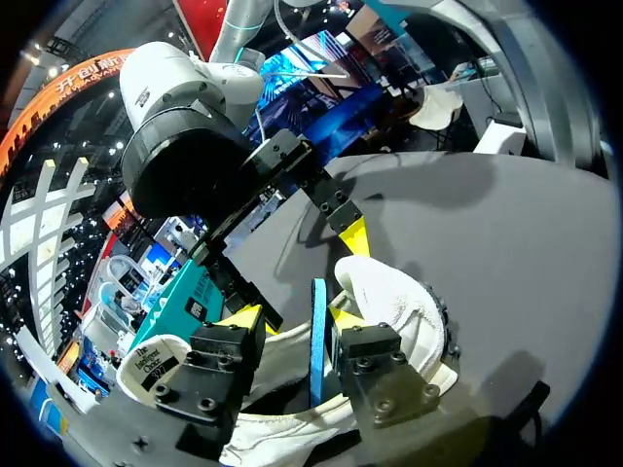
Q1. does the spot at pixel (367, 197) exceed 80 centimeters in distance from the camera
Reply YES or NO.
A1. NO

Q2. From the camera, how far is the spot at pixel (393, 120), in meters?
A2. 2.899 meters

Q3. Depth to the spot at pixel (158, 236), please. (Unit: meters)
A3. 5.432 meters

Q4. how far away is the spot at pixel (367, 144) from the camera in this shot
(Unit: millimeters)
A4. 2981 millimeters

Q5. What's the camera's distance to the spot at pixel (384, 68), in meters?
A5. 3.188 meters

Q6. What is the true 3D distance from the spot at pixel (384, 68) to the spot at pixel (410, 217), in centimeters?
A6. 487.9 centimeters

